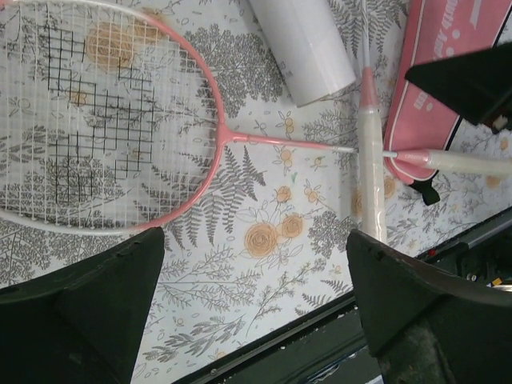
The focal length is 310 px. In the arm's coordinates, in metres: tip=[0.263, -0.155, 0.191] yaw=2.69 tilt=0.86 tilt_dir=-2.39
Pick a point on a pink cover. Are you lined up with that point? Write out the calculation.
Pink cover: at (445, 28)
Where the gripper would land, going straight down: (189, 200)
Error right in the picture ≈ 0.325 m
Error up in the picture ≈ 0.213 m
Picture right, in the arm's axes = (cos(yaw), sin(yaw)) = (cos(2.69), sin(2.69)) = (-0.900, 0.436)
Picture up, in the arm's axes = (-sin(yaw), cos(yaw)) = (-0.436, -0.900)
Move = error right × picture right + error up × picture up = 0.325 × (-0.900, 0.436) + 0.213 × (-0.436, -0.900) = (-0.385, -0.050) m
New position = tip + move = (0.263, -0.155) + (-0.385, -0.050) = (-0.122, -0.205) m
Distance to move = √((-0.385)² + (-0.050)²) = 0.388 m
Lined up (within 0.02 m)? 0.388 ≥ 0.02, so no
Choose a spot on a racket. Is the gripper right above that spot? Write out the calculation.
Racket: at (114, 131)
Where the gripper would land, going straight down: (189, 200)
Error right in the picture ≈ -0.065 m
Error up in the picture ≈ 0.064 m
Picture right, in the arm's axes = (cos(yaw), sin(yaw)) = (cos(2.69), sin(2.69)) = (-0.900, 0.436)
Picture up, in the arm's axes = (-sin(yaw), cos(yaw)) = (-0.436, -0.900)
Move = error right × picture right + error up × picture up = -0.065 × (-0.900, 0.436) + 0.064 × (-0.436, -0.900) = (0.031, -0.086) m
New position = tip + move = (0.263, -0.155) + (0.031, -0.086) = (0.294, -0.241) m
Distance to move = √(0.031² + (-0.086)²) = 0.091 m
Lined up (within 0.02 m)? 0.091 ≥ 0.02, so no
